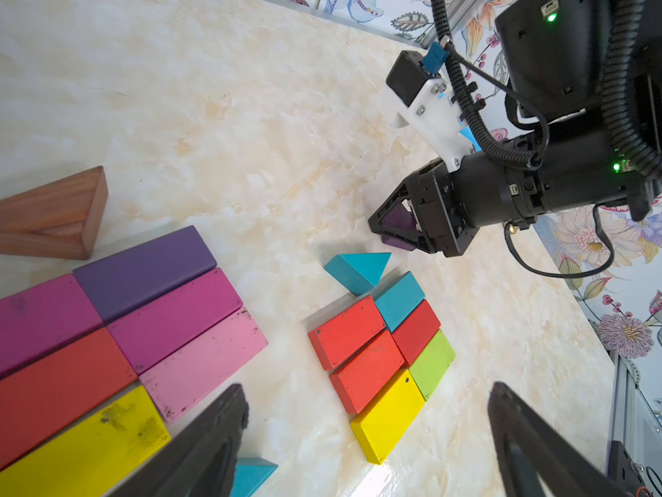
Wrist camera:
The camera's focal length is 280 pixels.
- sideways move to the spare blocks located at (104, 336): 13 cm to the left
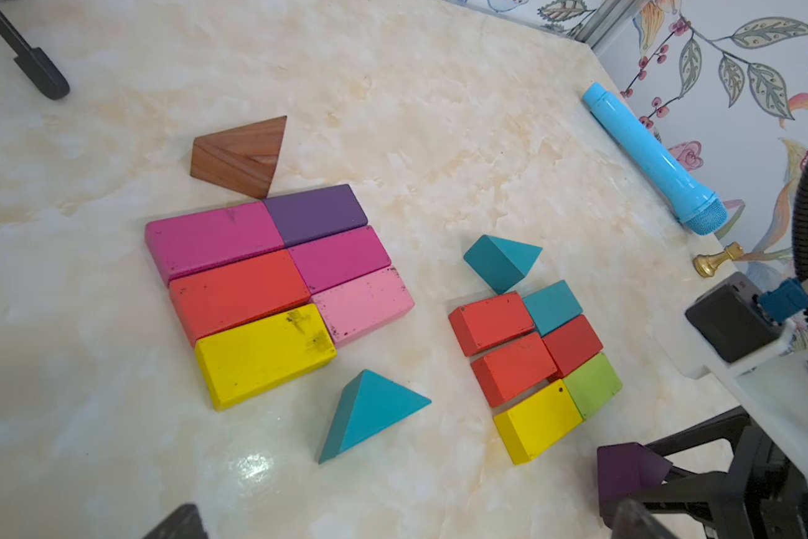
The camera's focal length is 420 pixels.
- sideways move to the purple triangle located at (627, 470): 13 cm to the right
